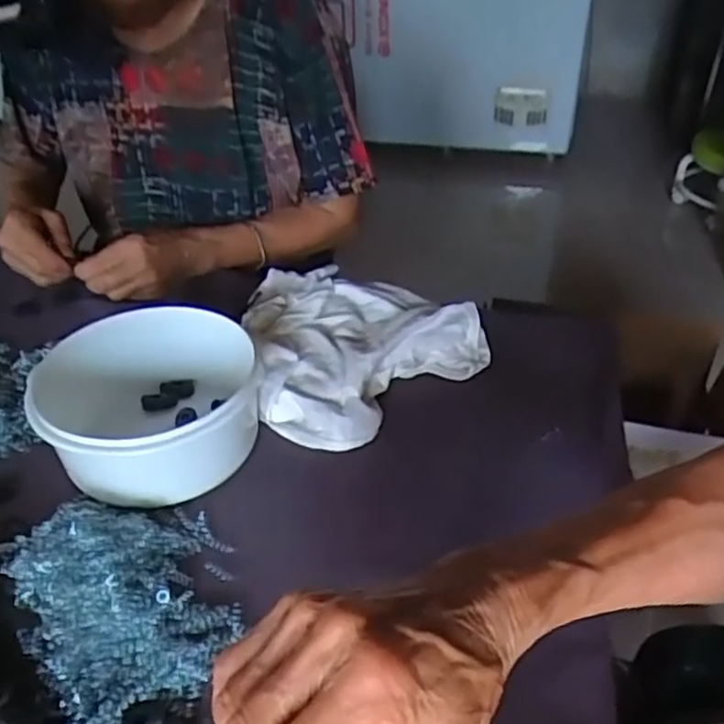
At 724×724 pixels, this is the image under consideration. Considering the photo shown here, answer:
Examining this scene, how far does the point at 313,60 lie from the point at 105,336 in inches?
13.86

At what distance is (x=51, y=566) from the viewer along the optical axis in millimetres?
418

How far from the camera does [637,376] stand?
1025mm

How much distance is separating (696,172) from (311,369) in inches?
75.14

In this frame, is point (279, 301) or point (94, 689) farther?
point (279, 301)

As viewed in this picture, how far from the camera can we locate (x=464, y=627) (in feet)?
0.814

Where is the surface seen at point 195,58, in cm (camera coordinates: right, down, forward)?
(-16.1, -29.4, 67.5)

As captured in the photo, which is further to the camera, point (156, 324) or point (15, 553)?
point (156, 324)

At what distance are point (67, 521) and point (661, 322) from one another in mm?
895

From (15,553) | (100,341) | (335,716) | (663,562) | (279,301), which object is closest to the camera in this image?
(335,716)

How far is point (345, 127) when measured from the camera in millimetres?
749

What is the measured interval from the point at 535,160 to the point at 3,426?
2110mm

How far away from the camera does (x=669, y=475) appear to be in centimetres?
34.5

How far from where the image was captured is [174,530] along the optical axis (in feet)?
1.568

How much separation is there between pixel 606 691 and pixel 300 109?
59.2 centimetres

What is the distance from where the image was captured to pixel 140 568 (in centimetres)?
43.2

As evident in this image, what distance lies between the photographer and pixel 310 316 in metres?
0.635

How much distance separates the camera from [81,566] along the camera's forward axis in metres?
0.419

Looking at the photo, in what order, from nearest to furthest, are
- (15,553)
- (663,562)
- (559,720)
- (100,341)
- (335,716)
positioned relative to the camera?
(335,716) < (663,562) < (559,720) < (15,553) < (100,341)

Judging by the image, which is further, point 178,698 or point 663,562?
point 178,698

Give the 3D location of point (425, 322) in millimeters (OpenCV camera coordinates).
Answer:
(56, -35, 613)

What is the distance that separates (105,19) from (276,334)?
13.61 inches

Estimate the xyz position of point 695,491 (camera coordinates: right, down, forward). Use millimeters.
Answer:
(158, 61, 331)
